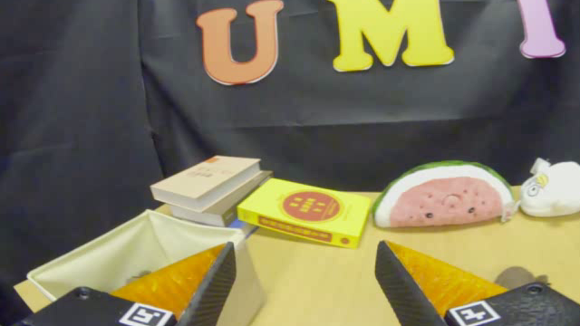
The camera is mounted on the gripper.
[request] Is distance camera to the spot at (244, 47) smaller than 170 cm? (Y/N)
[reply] Y
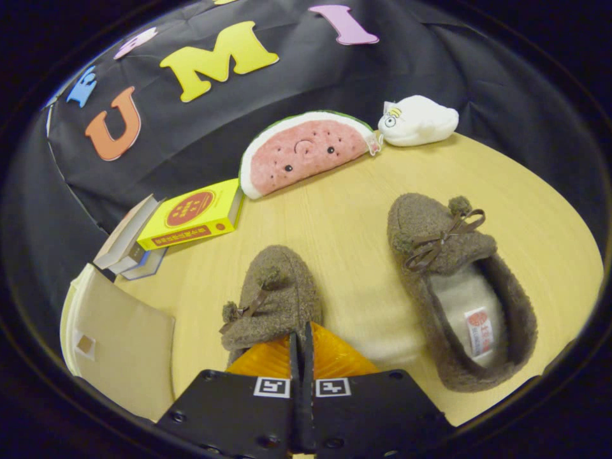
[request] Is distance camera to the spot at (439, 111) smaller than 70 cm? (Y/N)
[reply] Y
